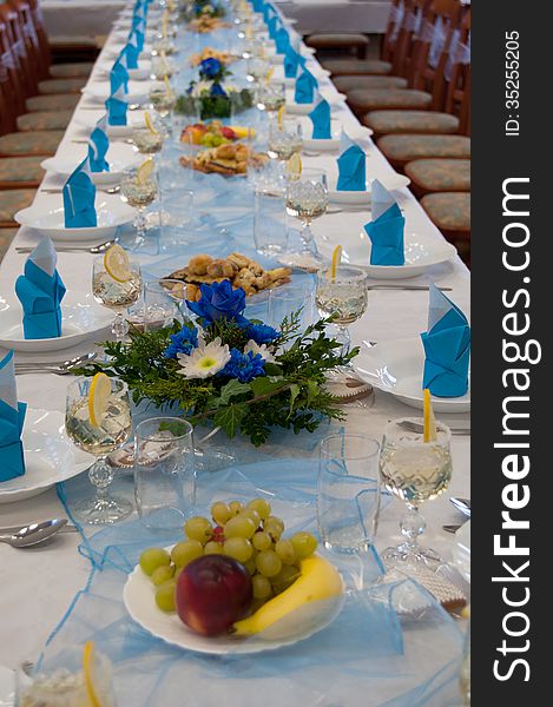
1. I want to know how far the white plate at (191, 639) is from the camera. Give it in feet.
5.3 ft
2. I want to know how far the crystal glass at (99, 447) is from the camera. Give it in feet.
6.2 ft
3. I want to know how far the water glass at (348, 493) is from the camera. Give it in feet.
5.8 ft
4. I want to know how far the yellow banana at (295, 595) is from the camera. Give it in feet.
5.3 ft
